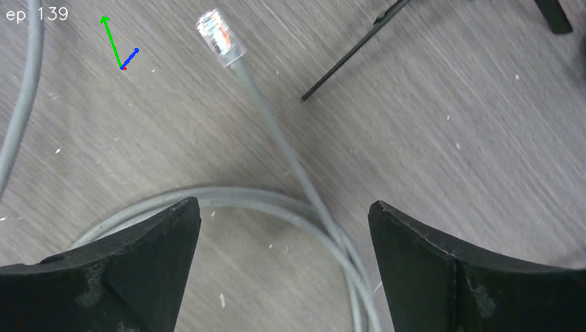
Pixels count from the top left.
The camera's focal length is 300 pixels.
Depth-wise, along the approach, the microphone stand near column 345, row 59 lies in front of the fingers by 0.086 metres.
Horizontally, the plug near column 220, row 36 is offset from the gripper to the left.
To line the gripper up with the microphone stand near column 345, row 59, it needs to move 0.038 metres to the right.
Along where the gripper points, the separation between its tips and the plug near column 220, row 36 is 0.102 metres.
